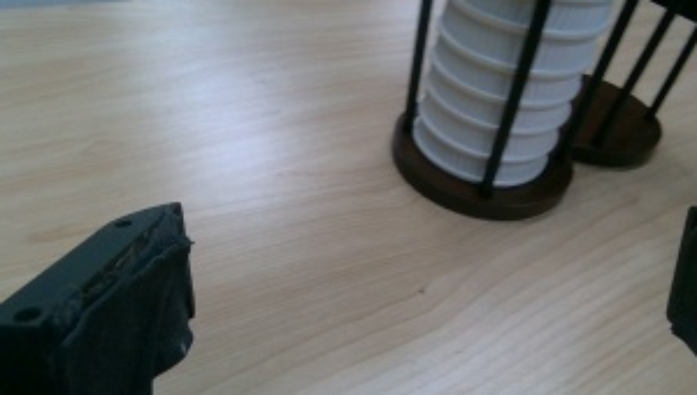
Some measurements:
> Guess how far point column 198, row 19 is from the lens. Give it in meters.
approx. 0.409 meters
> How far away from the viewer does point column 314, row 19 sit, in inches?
approx. 17.0 inches
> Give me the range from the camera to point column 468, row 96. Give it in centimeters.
approx. 24.4 centimeters
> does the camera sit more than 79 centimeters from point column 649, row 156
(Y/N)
N
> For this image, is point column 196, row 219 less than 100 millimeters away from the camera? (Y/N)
N
